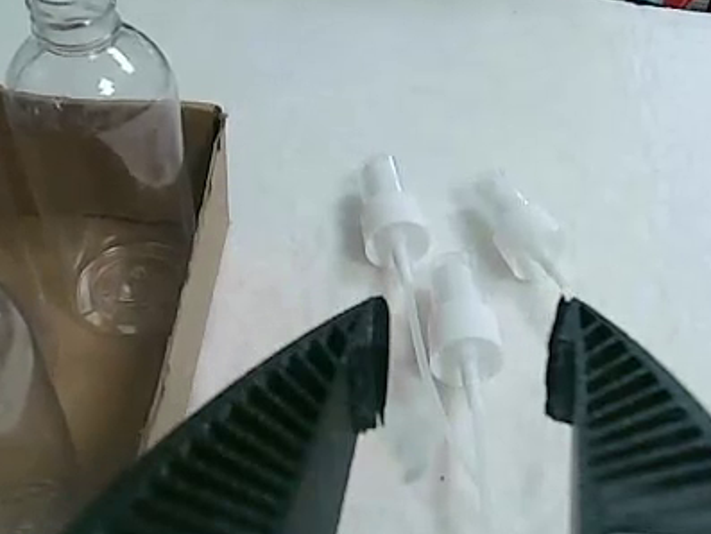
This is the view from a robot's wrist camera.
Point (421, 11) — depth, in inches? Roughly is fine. That's 18 in.
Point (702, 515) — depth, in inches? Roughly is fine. That's 3 in.
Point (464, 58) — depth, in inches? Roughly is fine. That's 17 in.
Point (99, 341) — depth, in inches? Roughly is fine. That's 11 in.
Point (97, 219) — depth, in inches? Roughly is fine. That's 10 in.
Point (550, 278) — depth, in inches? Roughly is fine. That's 13 in.
